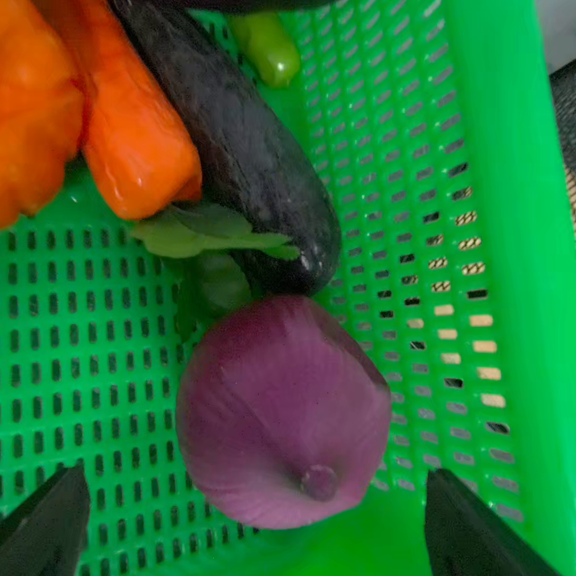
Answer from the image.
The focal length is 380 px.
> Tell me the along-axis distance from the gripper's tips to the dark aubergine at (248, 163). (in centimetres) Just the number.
8.3
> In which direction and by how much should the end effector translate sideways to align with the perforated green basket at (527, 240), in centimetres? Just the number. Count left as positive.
-7.7
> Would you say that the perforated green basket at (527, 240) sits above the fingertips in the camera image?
yes
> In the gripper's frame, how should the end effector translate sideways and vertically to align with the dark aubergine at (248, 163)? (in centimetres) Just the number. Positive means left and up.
(-0.1, 5.8)
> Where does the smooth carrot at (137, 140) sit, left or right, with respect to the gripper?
left
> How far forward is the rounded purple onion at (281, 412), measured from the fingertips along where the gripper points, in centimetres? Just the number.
1.8
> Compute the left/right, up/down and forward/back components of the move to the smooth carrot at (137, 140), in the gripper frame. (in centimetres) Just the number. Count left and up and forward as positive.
(3.7, 6.8, 7.2)
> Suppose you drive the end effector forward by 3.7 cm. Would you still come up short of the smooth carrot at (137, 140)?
yes
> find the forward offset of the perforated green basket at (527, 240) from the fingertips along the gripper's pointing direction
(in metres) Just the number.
0.036
